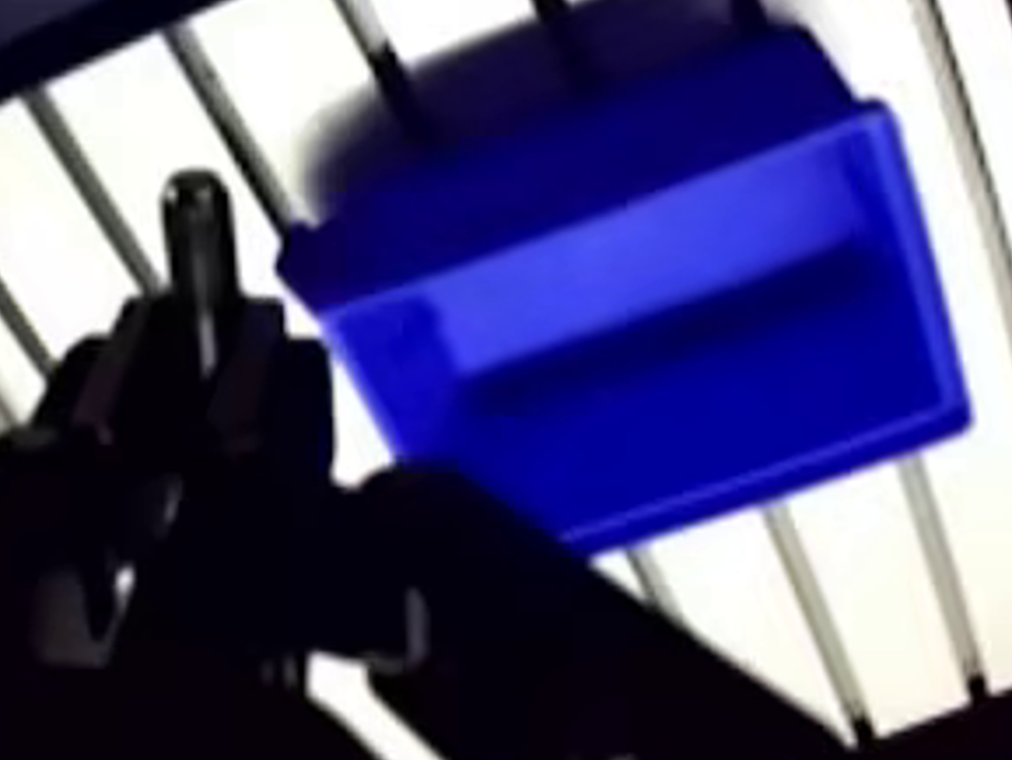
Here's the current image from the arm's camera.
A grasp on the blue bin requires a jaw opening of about 11.9 cm.
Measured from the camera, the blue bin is 41.2 cm away.
